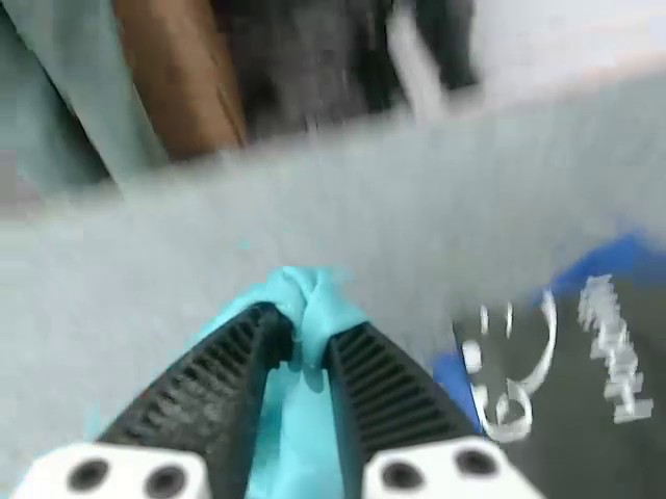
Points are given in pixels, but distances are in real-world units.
Operator: What's the length of the vector from the point at (569, 278) to the point at (649, 42)?
Robot: Roughly 434mm.
Operator: Compare the depth of the point at (569, 278) and the point at (407, 168); which is closer to the camera?
Robot: The point at (569, 278).
Operator: Is the point at (649, 42) located more distant from the camera compared to the point at (282, 256)? (yes/no)
Robot: Yes.
Operator: From the camera, how far is the point at (118, 461)?
Robot: Roughly 73mm.
Operator: closer to camera: the point at (355, 120) or the point at (259, 216)?
Robot: The point at (259, 216).
Operator: dist the point at (118, 461) to the point at (407, 168)?
Robot: Roughly 327mm.
